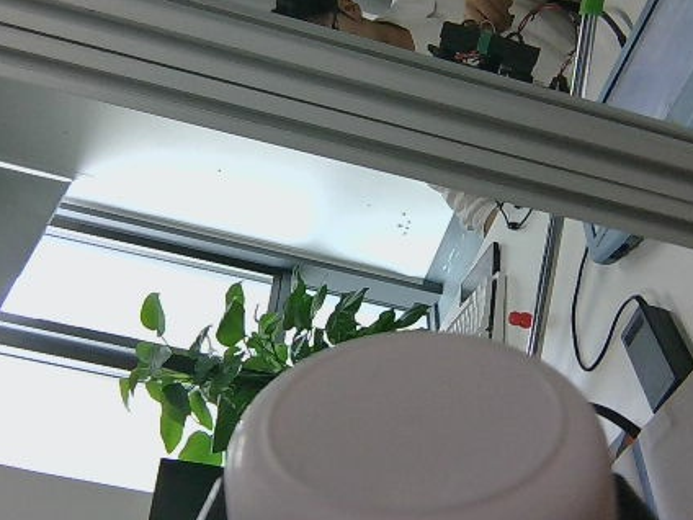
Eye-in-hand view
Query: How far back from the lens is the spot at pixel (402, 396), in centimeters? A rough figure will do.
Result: 12 centimeters
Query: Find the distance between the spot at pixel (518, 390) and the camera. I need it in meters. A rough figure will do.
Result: 0.11 meters
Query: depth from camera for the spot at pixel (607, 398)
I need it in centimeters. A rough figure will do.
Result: 81 centimeters
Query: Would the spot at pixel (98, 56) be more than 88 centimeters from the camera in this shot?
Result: No
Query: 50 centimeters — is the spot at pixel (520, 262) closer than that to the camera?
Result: No
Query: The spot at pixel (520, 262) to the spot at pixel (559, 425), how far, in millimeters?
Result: 1070 millimeters
